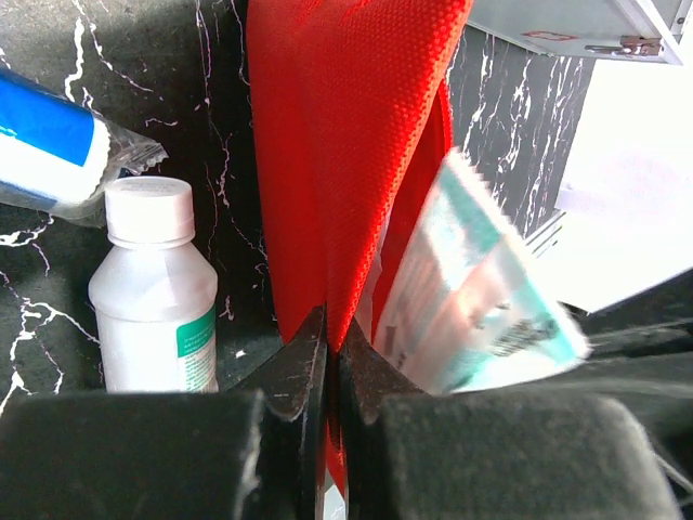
Please report the distance between the lens and the white bottle at (153,294).
About 0.146 metres
The surface at (76,247) and the surface at (575,475): which is further from the camera?
The surface at (76,247)
Where along the depth axis is the surface at (508,343), counting from the camera?
About 0.090 metres
From the camera, how far is the surface at (619,187)?
About 0.638 metres
I'm wondering how far the surface at (619,187) is from the white bottle at (153,294).
About 0.707 metres
hey which is further back, the surface at (498,234) or the surface at (583,235)
The surface at (583,235)
